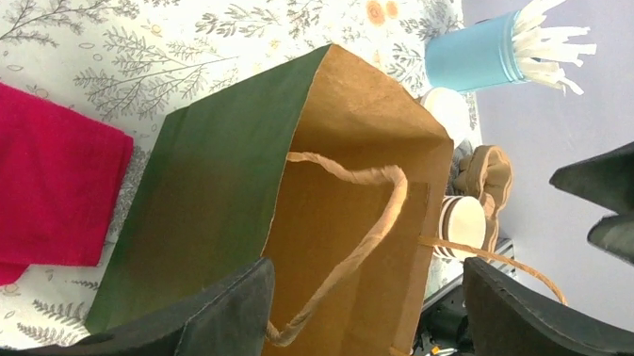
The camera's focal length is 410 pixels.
The lateral shift required before the jaws line up with the red cloth at (50, 154) is 262 mm left.
The gripper's remaining advance to be level with the red cloth at (50, 154) is 160 mm.
For alignment with the paper bag at (234, 204), the direction of travel is left.
The depth of the paper bag at (234, 204) is 222 mm.
